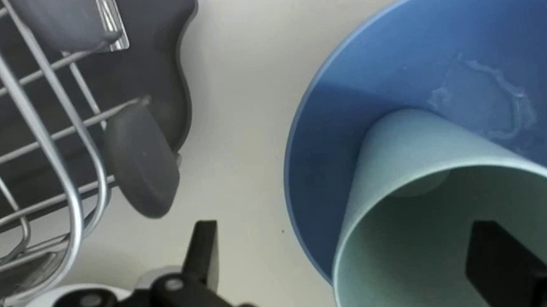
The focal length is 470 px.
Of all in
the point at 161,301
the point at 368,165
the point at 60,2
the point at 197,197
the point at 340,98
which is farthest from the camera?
the point at 197,197

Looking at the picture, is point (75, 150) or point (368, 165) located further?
point (75, 150)

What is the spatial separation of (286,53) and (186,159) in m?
0.089

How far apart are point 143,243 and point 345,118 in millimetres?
161

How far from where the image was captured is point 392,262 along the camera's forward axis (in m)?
0.234

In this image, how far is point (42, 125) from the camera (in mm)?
168

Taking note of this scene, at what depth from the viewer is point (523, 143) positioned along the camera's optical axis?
0.867ft

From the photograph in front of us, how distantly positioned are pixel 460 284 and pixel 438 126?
7.5 cm

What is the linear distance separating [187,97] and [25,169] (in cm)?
10.1

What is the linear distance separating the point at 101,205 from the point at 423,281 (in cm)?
15.7

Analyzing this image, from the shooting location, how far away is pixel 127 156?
15.1 cm

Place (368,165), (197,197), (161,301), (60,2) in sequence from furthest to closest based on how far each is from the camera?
(197,197) → (368,165) → (60,2) → (161,301)

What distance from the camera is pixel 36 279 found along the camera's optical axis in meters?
0.199

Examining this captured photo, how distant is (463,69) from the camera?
25.9 centimetres

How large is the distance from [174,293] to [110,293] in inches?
0.60

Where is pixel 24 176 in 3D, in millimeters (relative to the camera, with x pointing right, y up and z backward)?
(-143, -13, -262)

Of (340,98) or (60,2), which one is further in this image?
(340,98)

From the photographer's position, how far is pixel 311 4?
256mm

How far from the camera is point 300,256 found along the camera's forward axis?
0.308 m

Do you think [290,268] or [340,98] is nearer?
[340,98]

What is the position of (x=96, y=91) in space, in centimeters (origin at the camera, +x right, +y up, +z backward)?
(-9.8, 3.5, -25.8)

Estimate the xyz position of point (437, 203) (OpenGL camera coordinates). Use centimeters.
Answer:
(9.4, -2.9, -27.1)

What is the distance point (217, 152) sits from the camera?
28.7 cm
